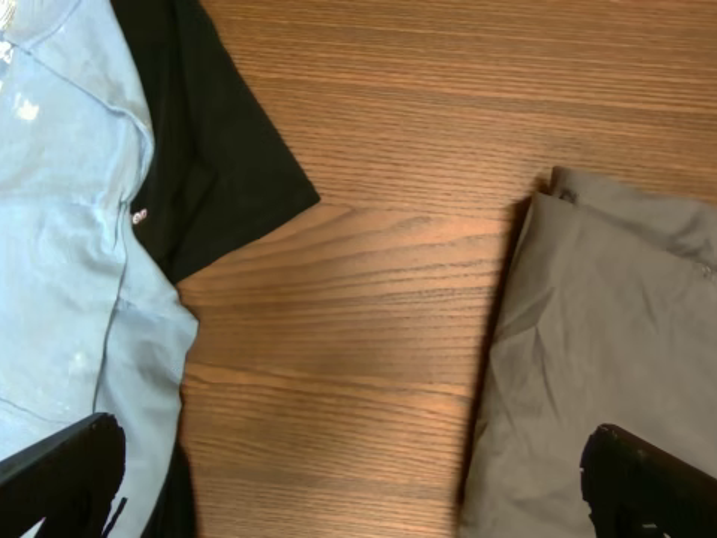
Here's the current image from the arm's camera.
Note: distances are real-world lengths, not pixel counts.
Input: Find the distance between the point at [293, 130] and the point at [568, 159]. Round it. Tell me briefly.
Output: Looks like 0.20 m.
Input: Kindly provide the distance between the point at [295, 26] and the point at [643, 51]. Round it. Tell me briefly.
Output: Somewhere around 0.26 m.
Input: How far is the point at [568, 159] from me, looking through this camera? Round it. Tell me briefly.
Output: Estimated at 0.35 m.
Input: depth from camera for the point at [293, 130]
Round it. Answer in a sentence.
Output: I'd estimate 0.35 m.
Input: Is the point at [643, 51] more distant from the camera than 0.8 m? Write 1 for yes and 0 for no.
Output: 0
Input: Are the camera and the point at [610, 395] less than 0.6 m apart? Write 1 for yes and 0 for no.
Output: 1
